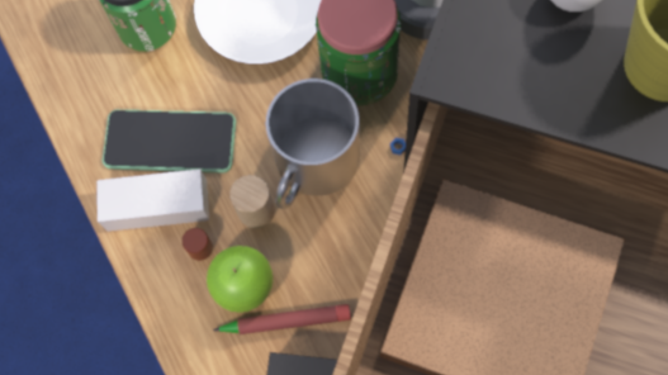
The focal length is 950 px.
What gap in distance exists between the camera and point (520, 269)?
687 mm

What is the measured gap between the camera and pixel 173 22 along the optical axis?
106.2 centimetres

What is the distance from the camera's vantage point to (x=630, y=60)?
603mm

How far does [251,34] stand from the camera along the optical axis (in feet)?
3.515

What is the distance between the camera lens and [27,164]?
1992 millimetres

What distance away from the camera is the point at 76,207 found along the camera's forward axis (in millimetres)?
1955

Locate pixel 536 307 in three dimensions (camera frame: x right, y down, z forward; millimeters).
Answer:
(144, 85, 677)

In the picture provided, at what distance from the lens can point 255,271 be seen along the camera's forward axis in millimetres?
927

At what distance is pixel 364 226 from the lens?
99.7cm

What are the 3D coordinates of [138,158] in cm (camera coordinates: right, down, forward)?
(-21.2, -3.1, 102.4)

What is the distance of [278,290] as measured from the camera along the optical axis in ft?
3.212
